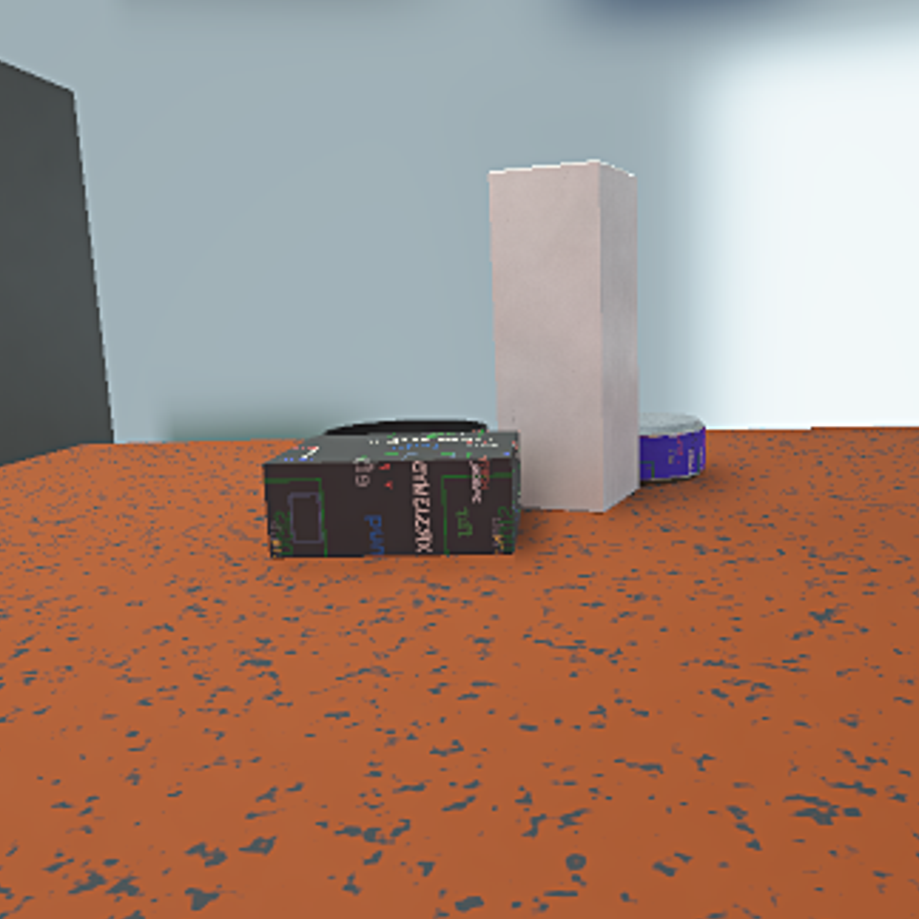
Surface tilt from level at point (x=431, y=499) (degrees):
90°
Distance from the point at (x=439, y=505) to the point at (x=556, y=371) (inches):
4 in
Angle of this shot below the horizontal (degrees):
9°
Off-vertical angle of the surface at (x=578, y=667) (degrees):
90°
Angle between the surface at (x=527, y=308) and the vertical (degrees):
0°
